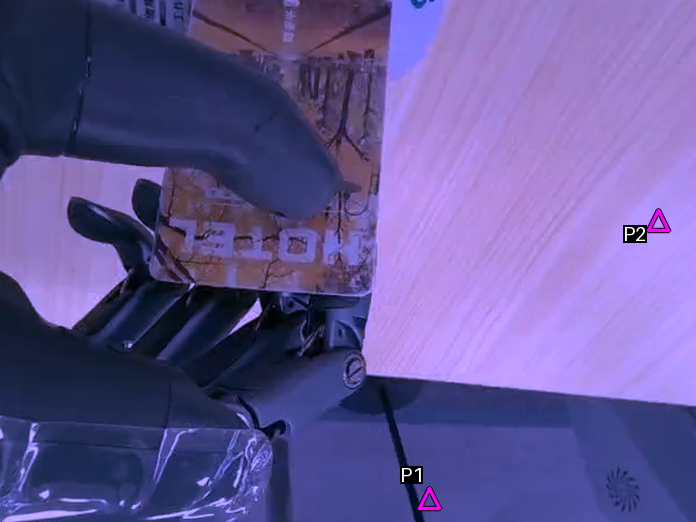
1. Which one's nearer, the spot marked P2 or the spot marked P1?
The spot marked P2.
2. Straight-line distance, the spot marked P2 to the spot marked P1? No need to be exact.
228 cm.
